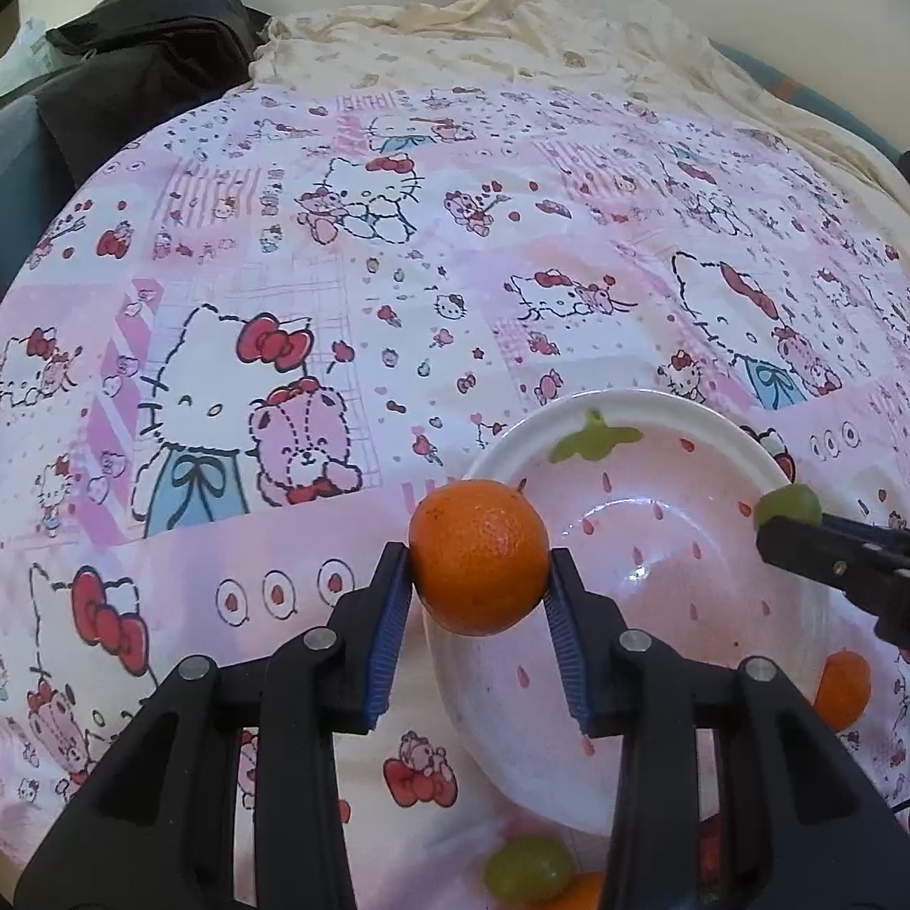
Query: In the real world, how wide is the orange (mm)?
Result: 36 mm
Query: How far is the orange from where the picture was taken (mm)?
Result: 98 mm
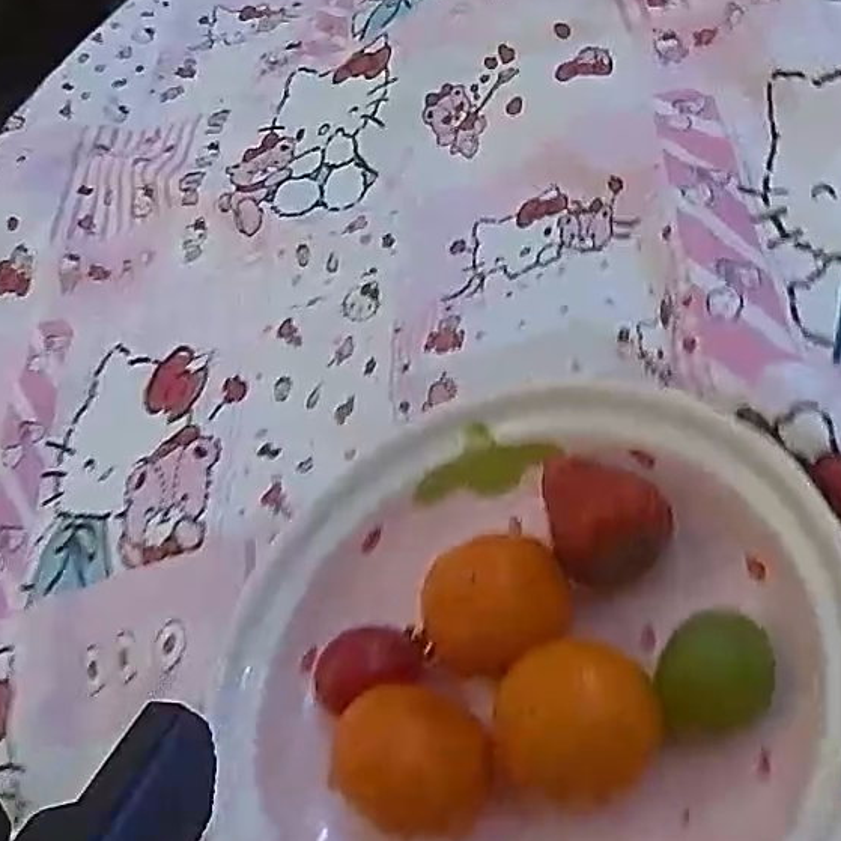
Query: In the real world, how wide is the green grape (mm)?
Result: 31 mm
Query: How far is the white plate from where the picture was taken (mm)?
Result: 231 mm
